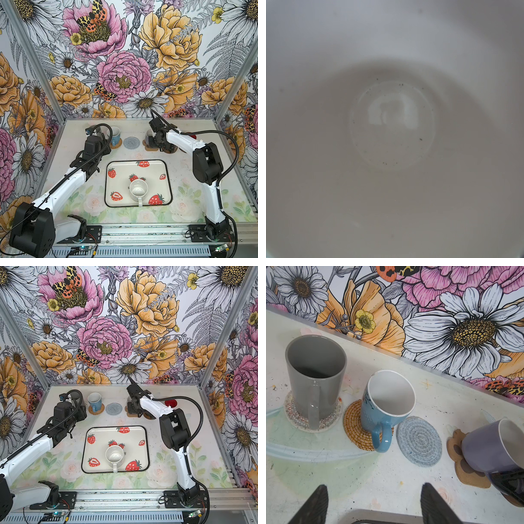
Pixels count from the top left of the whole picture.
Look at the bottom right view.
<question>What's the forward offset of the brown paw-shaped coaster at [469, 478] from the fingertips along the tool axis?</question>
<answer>It's 17.6 centimetres.</answer>
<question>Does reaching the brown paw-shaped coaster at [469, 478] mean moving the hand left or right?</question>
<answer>Hmm, right.</answer>
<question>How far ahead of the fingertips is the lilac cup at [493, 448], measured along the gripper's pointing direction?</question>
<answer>Close to 15.8 centimetres.</answer>
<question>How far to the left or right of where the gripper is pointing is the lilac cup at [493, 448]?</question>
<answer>My estimate is 21.4 centimetres right.</answer>
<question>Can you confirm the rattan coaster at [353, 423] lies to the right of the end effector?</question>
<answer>No</answer>
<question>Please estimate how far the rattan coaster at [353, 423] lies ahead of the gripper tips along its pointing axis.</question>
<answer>Approximately 20.9 centimetres.</answer>
